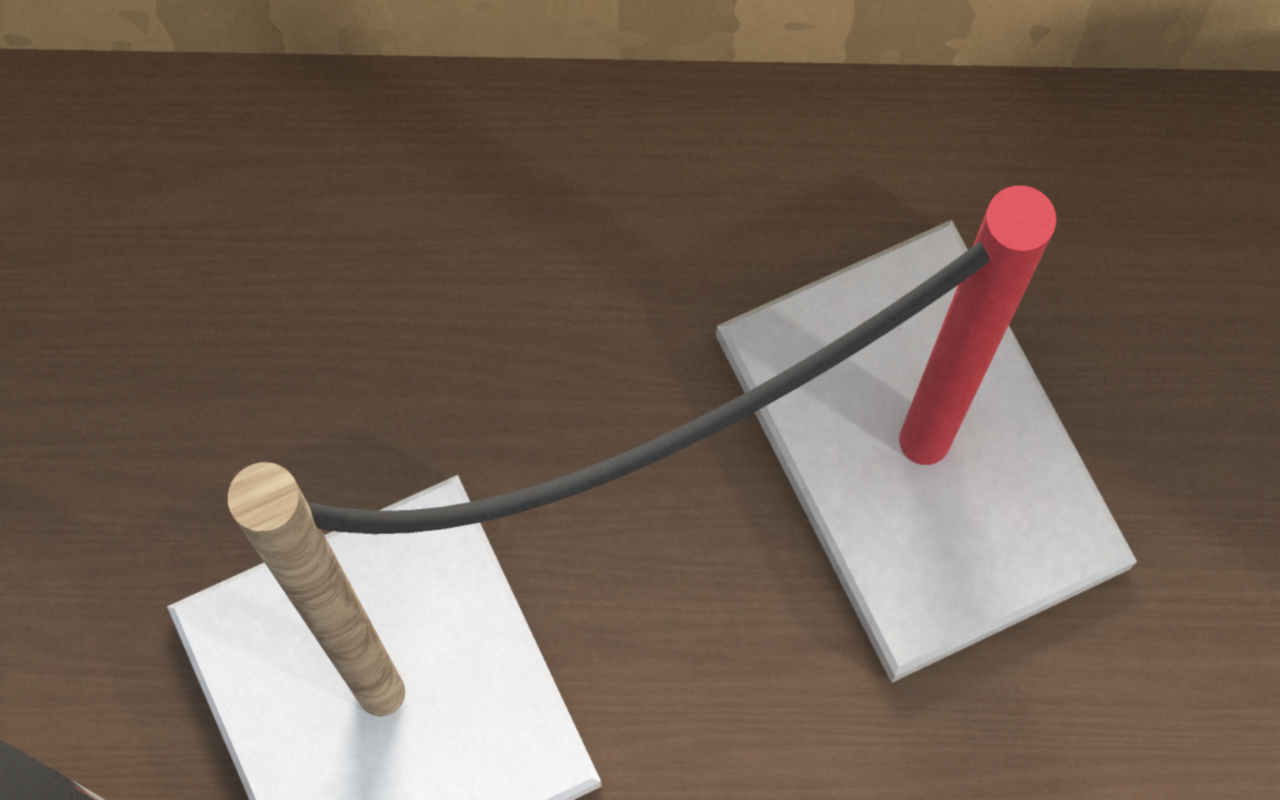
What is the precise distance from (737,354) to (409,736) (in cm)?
15.7

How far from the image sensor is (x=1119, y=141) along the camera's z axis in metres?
0.800

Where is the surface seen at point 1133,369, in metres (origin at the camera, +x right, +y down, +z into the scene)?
(0.158, -0.010, 0.777)

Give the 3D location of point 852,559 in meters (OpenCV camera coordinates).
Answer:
(0.065, 0.049, 0.744)

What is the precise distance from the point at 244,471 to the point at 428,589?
245mm

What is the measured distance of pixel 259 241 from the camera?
31.06 inches

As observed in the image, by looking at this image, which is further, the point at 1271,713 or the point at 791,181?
the point at 791,181

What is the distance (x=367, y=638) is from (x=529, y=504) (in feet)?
0.224

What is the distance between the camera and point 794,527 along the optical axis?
76.3cm

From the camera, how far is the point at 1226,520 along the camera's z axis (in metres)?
0.764

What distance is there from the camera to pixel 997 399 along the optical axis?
75.9 cm

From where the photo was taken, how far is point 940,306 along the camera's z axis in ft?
2.518

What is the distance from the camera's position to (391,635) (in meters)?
0.737

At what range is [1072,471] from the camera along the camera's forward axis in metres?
0.752

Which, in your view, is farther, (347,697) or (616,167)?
(616,167)

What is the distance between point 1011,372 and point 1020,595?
0.071 meters

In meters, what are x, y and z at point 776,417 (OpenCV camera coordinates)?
(0.043, 0.005, 0.757)

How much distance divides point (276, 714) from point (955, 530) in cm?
21.4

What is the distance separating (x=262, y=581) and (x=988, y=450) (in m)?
0.228

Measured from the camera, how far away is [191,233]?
0.790 m

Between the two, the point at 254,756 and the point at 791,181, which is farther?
the point at 791,181
